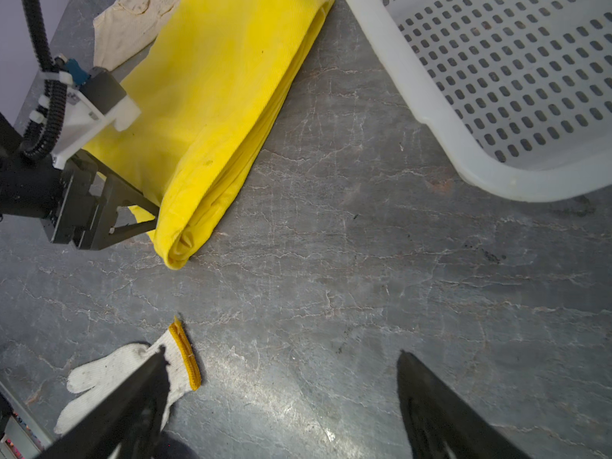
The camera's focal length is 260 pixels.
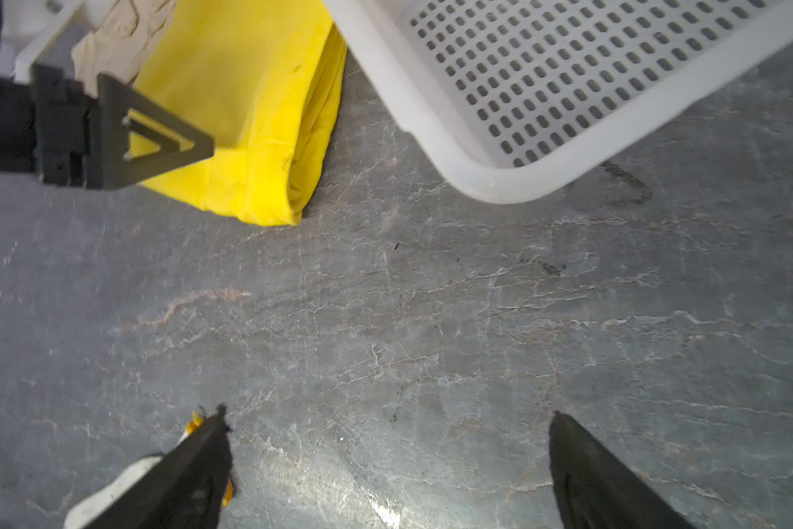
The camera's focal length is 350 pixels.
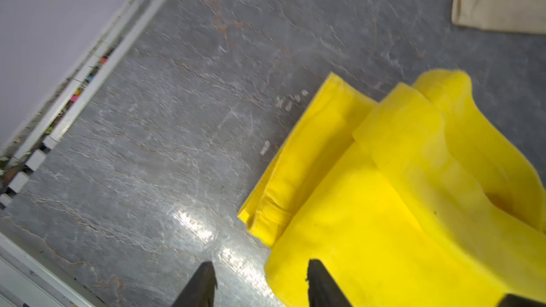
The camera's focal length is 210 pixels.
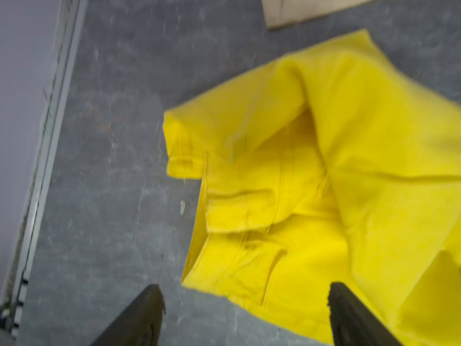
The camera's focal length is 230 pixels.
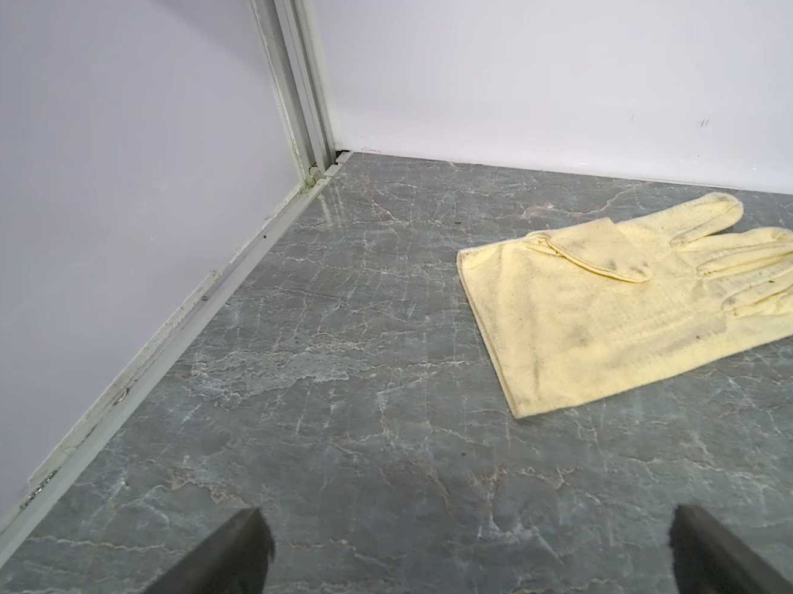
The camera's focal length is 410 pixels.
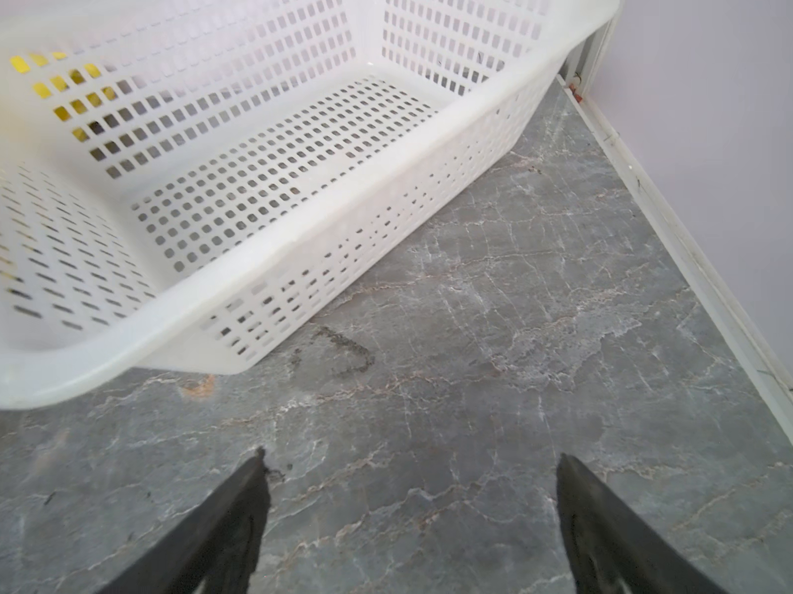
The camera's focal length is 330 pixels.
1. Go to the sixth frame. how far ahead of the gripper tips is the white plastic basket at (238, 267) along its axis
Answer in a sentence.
Moving straight along its axis, the tool tip reaches the level of the white plastic basket at (238, 267) after 3.6 cm.
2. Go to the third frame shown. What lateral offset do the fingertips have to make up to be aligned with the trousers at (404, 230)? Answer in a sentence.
The side offset from the fingertips to the trousers at (404, 230) works out to 11.5 cm right.
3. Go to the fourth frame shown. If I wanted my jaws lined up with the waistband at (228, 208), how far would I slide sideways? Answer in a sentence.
With respect to the gripper tips, the lateral displacement of the waistband at (228, 208) is 0.8 cm left.
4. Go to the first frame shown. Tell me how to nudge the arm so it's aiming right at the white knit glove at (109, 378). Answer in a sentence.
For the TCP to aim directly at the white knit glove at (109, 378), the required in-plane correction is 20.0 cm left and 19.8 cm down.
